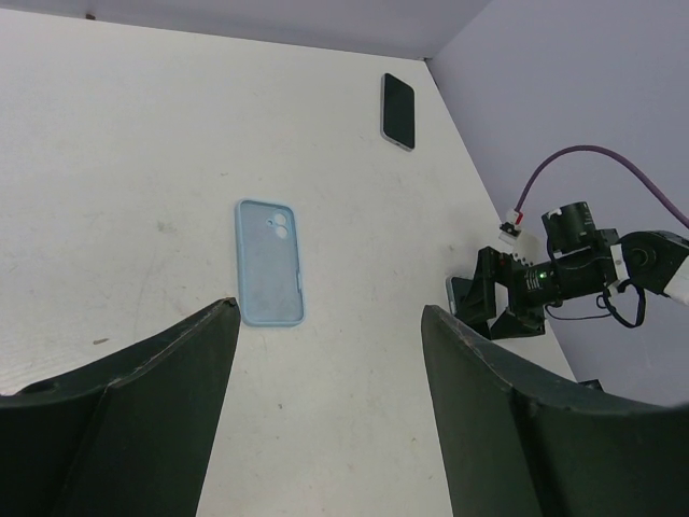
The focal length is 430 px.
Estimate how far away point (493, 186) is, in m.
0.861
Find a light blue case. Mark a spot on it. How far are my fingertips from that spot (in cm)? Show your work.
Where the fingertips would meet: pixel (328, 312), depth ≈ 14.9 cm
Light blue case: pixel (271, 296), depth ≈ 48.4 cm
Forward = object depth − fingertip depth = 48.4 − 14.9 = 33.5 cm
Right of the fingertips ≈ -7.5 cm
Down from the fingertips ≈ 2.1 cm
Distance = √(forward² + right² + down²) = √(33.5² + (-7.5)² + 2.1²) = 34.4 cm
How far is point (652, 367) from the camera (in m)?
0.742
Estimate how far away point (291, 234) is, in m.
0.529
